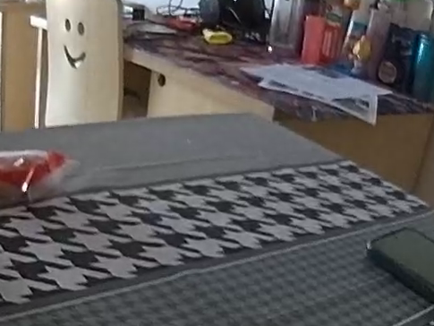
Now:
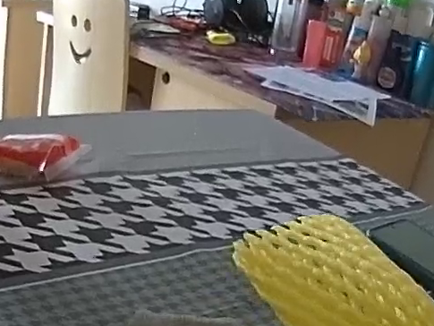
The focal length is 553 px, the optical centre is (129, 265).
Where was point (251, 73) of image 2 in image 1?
[249, 73]
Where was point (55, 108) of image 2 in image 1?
[51, 115]
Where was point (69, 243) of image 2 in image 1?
[51, 269]
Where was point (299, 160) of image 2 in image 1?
[297, 166]
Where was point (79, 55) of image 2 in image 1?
[73, 59]
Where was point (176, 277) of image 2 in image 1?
[164, 303]
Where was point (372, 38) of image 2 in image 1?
[372, 33]
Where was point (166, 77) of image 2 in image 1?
[162, 79]
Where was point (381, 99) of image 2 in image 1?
[382, 95]
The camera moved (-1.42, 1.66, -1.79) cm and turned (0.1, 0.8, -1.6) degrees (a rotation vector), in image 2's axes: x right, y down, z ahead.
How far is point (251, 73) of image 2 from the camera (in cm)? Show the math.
Match in image 1: (249, 73)
Lens distortion: too large to triangulate
Depth ~ 96.4 cm
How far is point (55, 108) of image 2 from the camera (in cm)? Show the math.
Match in image 1: (51, 115)
Lens distortion: too large to triangulate
Depth ~ 144.5 cm
